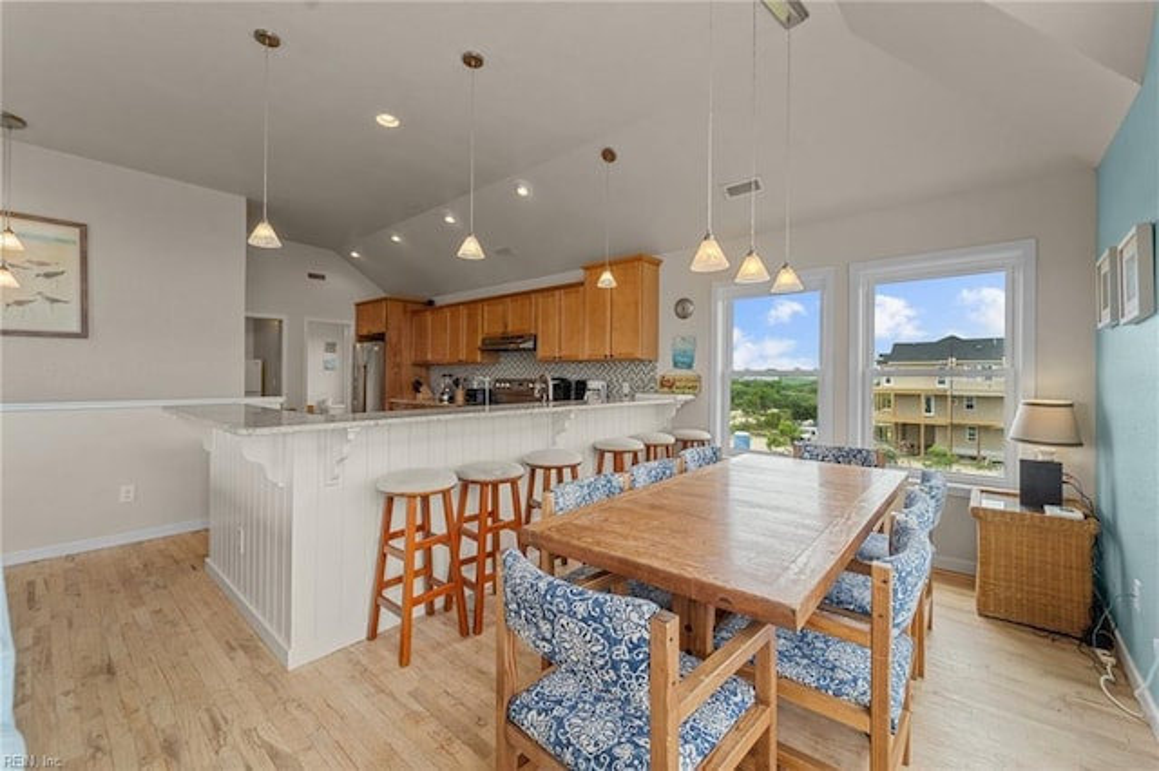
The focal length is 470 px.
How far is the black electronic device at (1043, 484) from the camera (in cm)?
270.7
